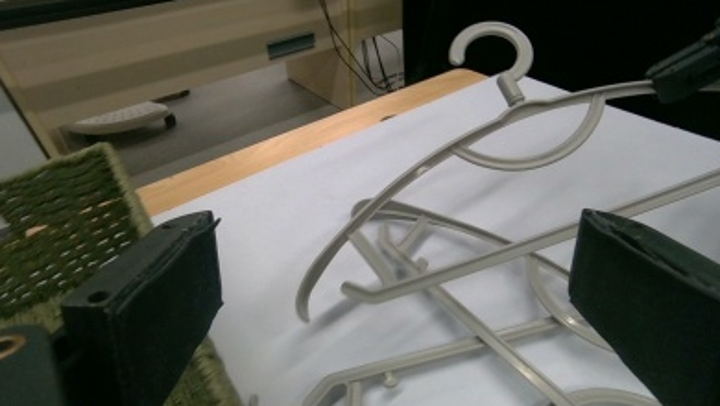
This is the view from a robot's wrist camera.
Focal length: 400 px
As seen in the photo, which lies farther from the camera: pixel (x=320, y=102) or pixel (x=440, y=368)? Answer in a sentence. Of pixel (x=320, y=102) and pixel (x=440, y=368), the one farther from the camera is pixel (x=320, y=102).
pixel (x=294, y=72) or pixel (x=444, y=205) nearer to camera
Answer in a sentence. Looking at pixel (x=294, y=72) and pixel (x=444, y=205), the camera sits closer to pixel (x=444, y=205).
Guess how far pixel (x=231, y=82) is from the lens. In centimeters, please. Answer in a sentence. Pixel (x=231, y=82) is at a depth of 217 centimeters.
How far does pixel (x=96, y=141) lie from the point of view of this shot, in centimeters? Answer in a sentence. In this image, the depth of pixel (x=96, y=141) is roughly 171 centimeters.
